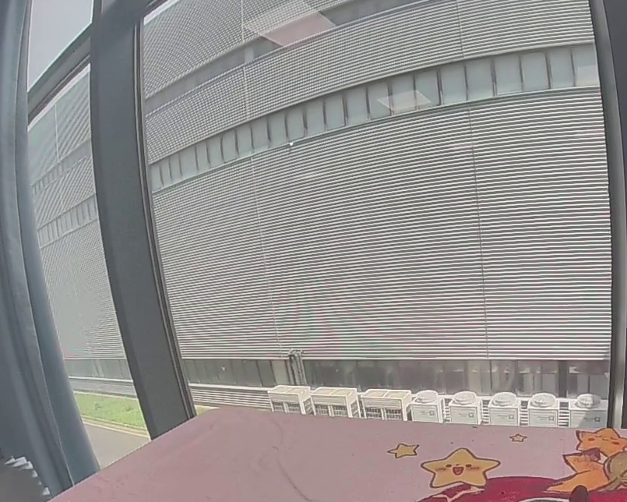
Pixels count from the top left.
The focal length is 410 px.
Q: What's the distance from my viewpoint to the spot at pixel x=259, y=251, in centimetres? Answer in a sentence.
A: Relative to the camera, the spot at pixel x=259, y=251 sits at a depth of 120.0 cm.
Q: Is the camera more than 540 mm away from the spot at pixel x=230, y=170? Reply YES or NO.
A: YES
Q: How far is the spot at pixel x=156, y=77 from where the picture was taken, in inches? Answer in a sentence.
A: The distance between the lens and the spot at pixel x=156, y=77 is 56.1 in.
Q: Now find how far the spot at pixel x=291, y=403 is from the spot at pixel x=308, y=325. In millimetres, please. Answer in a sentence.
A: The distance of the spot at pixel x=308, y=325 from the spot at pixel x=291, y=403 is about 264 mm.
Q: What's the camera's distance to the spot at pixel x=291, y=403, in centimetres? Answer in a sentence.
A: Along the camera's viewing axis, the spot at pixel x=291, y=403 is 118.8 cm out.
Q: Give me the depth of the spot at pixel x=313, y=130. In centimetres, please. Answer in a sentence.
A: Relative to the camera, the spot at pixel x=313, y=130 sits at a depth of 107.2 cm.
